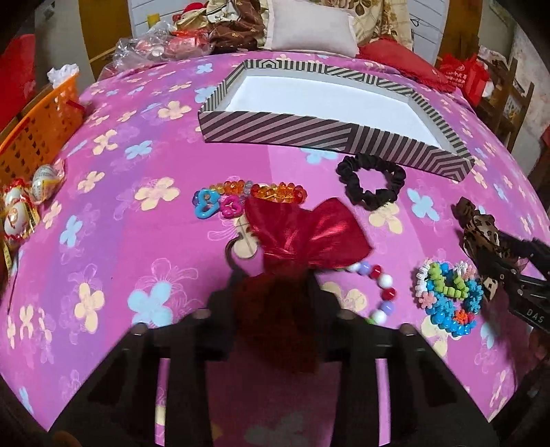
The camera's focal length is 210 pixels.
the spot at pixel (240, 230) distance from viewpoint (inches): 5.8
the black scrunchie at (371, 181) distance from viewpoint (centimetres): 18.0
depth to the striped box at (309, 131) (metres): 0.182
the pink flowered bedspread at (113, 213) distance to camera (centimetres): 15.5
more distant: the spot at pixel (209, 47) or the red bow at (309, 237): spot at pixel (209, 47)
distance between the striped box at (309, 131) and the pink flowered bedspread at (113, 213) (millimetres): 198
